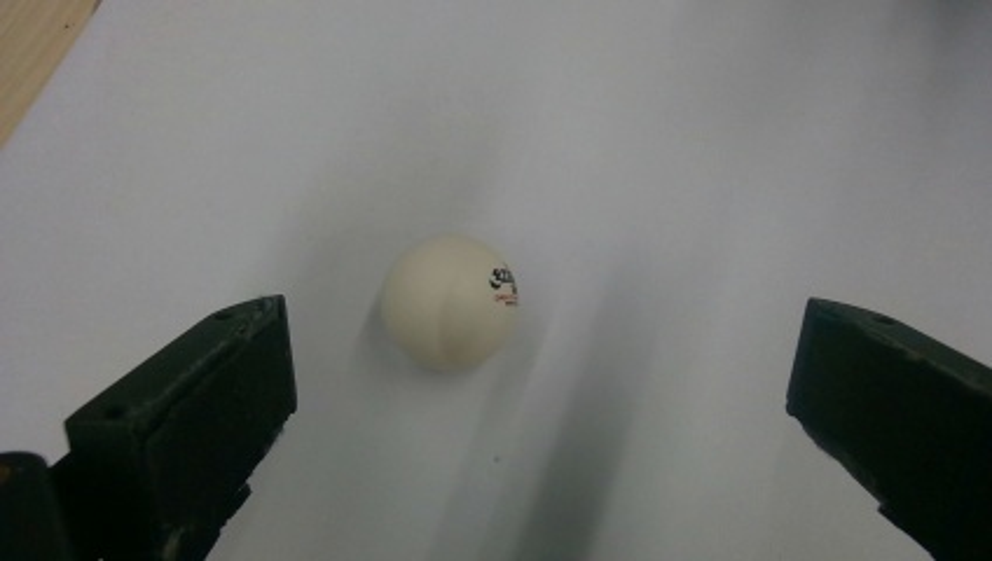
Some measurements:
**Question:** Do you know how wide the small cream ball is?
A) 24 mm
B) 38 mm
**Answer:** B

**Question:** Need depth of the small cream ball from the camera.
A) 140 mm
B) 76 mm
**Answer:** A

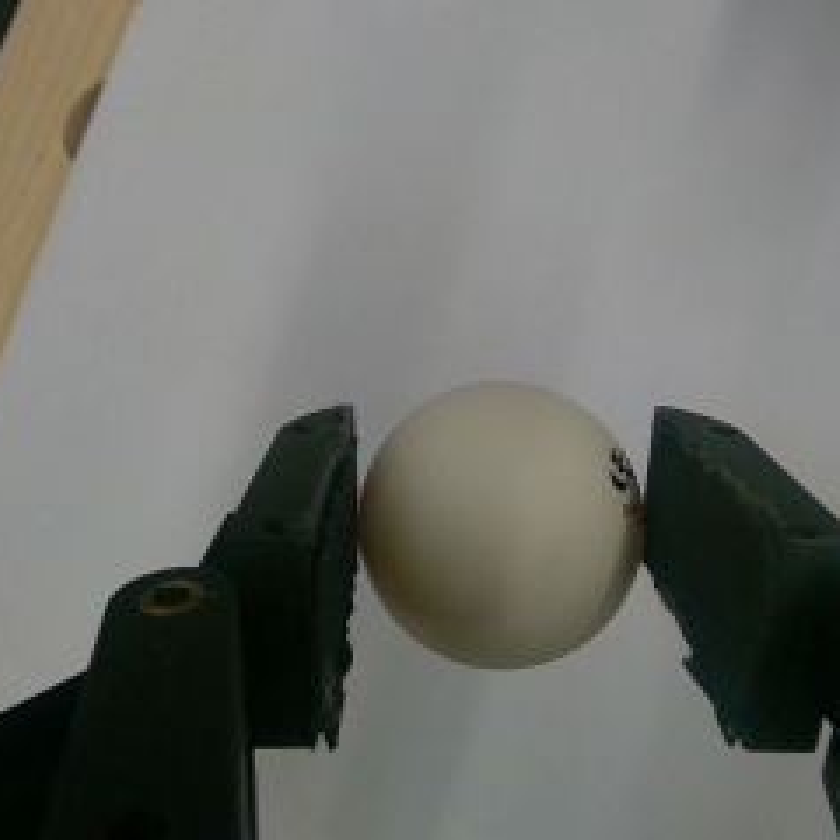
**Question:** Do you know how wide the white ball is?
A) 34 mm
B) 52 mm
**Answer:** A

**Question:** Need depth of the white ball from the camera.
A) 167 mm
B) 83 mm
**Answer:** B

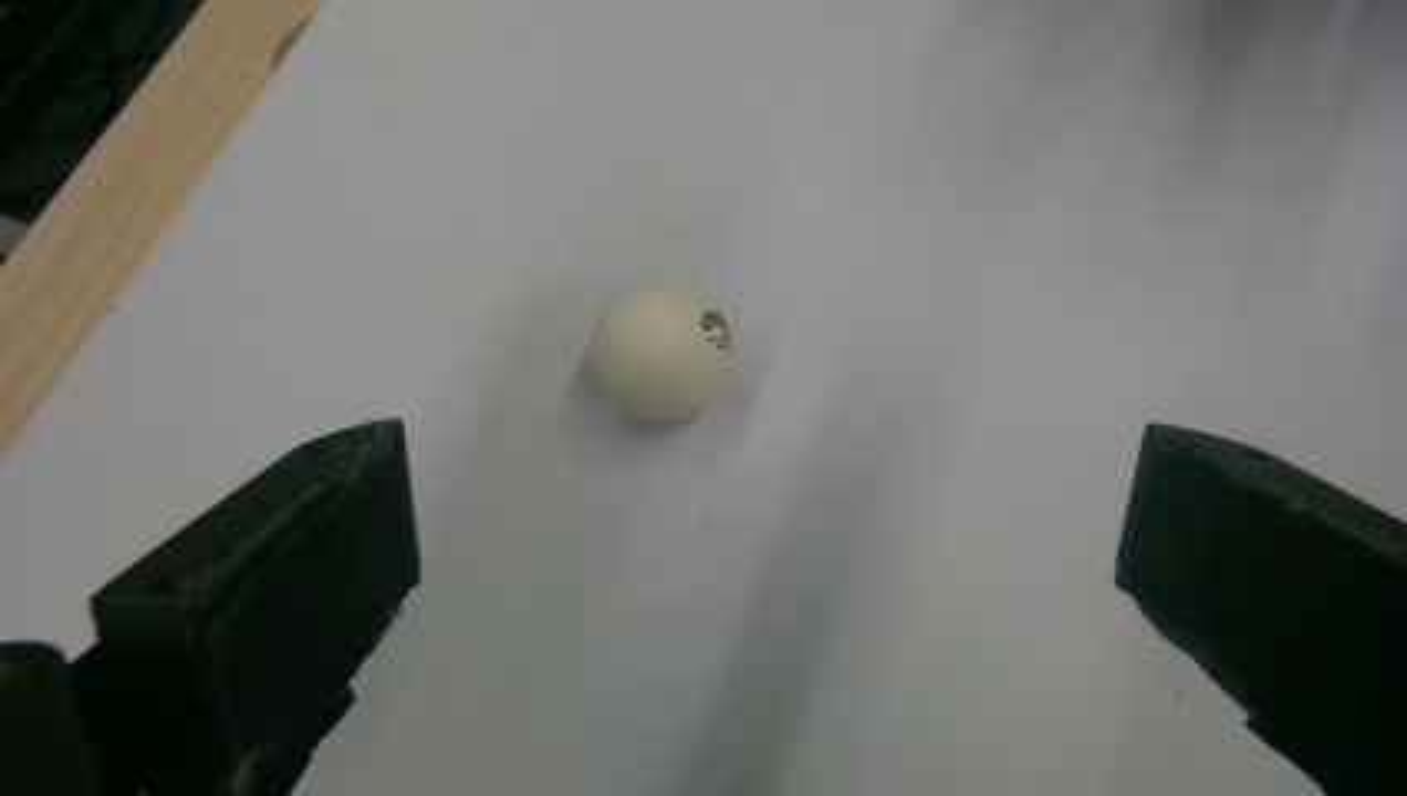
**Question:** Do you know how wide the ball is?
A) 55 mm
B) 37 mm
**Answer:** B

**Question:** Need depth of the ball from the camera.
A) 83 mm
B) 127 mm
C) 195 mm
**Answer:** C

